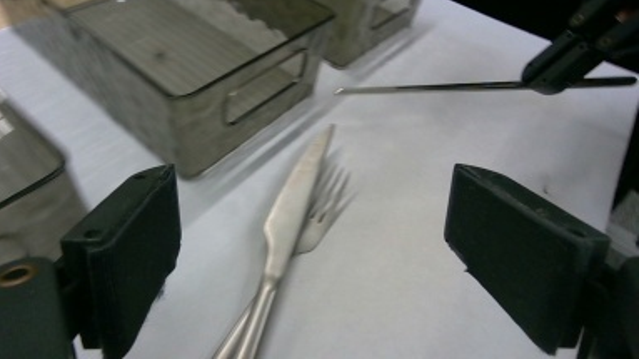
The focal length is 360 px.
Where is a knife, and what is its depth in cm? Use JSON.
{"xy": [294, 204], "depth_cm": 22.7}
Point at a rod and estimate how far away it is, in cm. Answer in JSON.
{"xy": [439, 87], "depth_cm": 34.4}
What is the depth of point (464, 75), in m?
0.377
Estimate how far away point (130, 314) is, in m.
0.070
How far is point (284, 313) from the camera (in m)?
0.202
